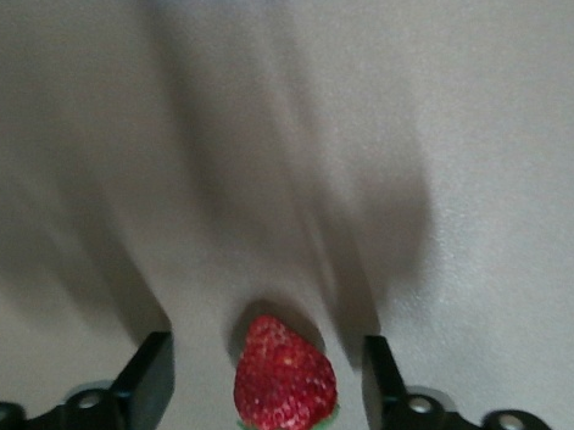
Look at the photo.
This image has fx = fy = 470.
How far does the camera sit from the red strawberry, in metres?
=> Depth: 0.134 m.
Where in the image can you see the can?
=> I'd need a view that shows the can, and this one doesn't.
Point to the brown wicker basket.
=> There isn't a brown wicker basket in this view.
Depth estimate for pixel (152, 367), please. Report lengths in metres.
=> It's about 0.140 m away.
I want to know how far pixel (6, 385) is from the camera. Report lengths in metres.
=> It's roughly 0.159 m from the lens.
